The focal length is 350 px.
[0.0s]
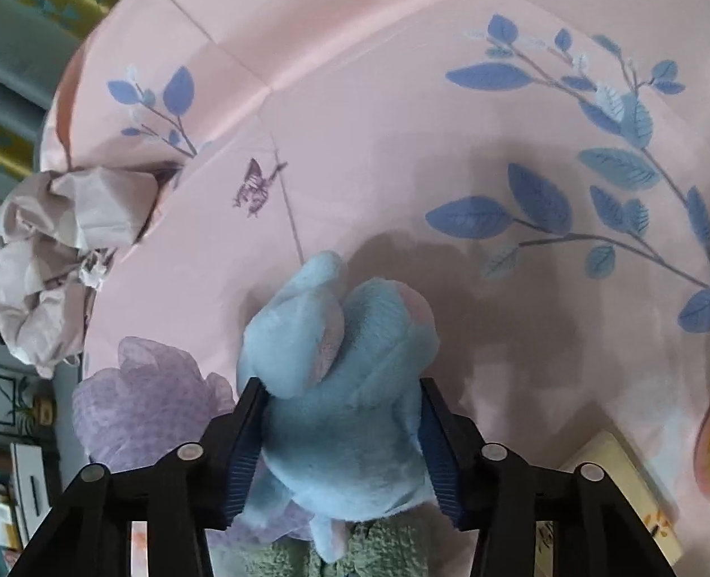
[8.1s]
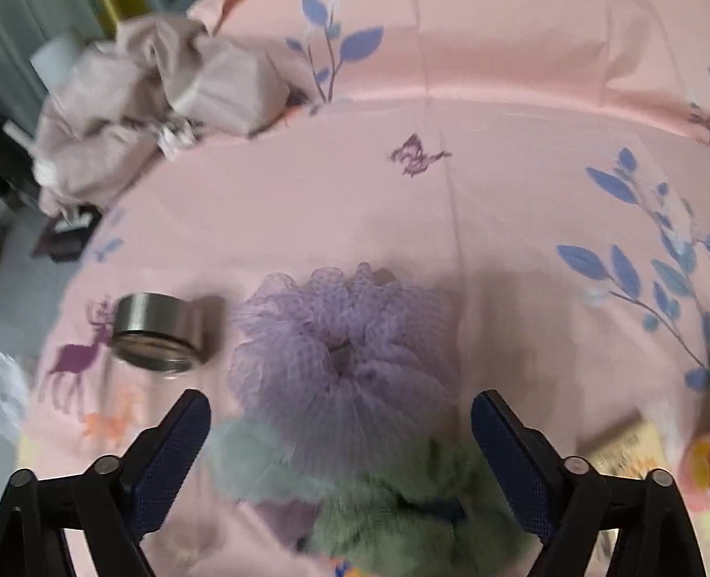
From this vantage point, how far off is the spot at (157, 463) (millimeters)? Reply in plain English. The distance from the camera to the spot at (157, 463) comes out to 68 millimeters.
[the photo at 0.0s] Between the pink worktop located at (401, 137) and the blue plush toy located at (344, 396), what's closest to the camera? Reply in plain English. Of the blue plush toy located at (344, 396) and the pink worktop located at (401, 137), the one nearer the lens is the blue plush toy.
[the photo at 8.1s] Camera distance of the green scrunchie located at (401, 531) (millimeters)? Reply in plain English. The picture puts the green scrunchie located at (401, 531) at a depth of 117 millimeters.
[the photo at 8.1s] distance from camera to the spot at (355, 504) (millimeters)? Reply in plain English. Measured from the camera, the spot at (355, 504) is 127 millimeters away.
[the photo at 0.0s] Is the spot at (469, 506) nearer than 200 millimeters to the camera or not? yes
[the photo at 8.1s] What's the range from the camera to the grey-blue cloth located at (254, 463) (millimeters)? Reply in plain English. The distance from the camera to the grey-blue cloth located at (254, 463) is 163 millimeters.
